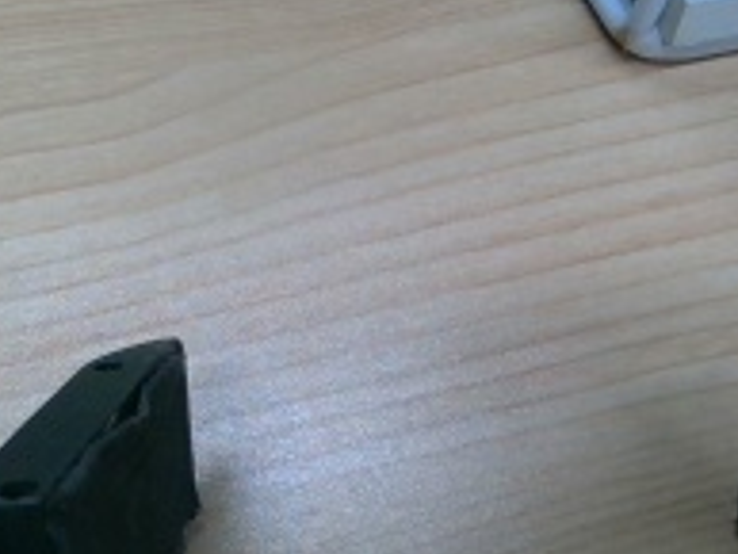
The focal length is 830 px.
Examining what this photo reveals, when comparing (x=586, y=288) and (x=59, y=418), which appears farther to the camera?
(x=586, y=288)

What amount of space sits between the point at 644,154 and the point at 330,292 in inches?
2.22

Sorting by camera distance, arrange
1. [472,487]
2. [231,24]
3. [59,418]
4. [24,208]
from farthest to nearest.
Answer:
[231,24] → [24,208] → [472,487] → [59,418]

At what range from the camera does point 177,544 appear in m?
0.09

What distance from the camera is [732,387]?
11.2 cm

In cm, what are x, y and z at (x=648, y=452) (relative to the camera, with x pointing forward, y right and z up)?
(10.7, 3.7, -2.3)

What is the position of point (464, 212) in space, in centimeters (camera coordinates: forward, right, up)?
(13.0, 1.5, 1.0)

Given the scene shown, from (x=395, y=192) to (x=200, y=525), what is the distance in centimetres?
5.9

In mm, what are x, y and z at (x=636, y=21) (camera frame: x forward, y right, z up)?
(140, 44, 42)

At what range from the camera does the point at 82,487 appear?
0.06m

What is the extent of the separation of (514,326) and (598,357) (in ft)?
0.04

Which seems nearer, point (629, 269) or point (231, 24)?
point (629, 269)

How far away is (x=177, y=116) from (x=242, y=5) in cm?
2.9

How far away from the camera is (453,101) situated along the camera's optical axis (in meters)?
0.14

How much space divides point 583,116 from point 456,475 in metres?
0.07

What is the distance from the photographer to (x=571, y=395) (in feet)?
0.37

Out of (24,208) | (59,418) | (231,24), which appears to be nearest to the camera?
(59,418)

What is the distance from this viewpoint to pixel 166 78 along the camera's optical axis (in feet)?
0.48

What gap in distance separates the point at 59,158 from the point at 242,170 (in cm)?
3.0

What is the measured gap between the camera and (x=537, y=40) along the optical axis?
151 millimetres

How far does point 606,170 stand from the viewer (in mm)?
134

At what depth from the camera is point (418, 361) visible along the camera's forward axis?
0.378 ft

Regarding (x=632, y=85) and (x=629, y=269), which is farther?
(x=632, y=85)
